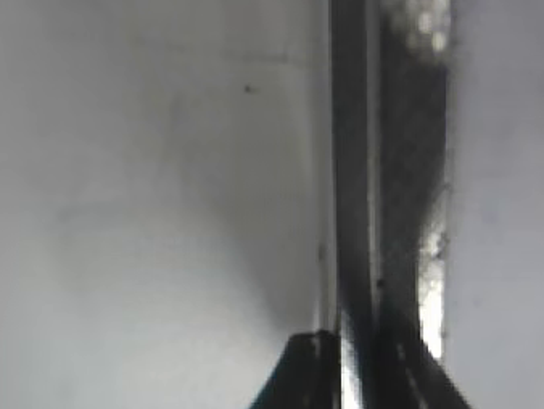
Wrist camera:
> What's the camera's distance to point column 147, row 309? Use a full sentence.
The estimated depth of point column 147, row 309 from the camera is 12.4 cm.
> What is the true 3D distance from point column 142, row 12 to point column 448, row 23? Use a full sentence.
Point column 448, row 23 lies at a distance from point column 142, row 12 of about 4.0 cm.
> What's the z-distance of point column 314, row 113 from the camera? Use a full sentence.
The distance from the camera to point column 314, row 113 is 11.0 cm.
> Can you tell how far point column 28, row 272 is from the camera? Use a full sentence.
In this image, the depth of point column 28, row 272 is roughly 12.1 cm.
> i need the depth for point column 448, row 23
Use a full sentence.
Looking through the camera, point column 448, row 23 is about 10.1 cm away.
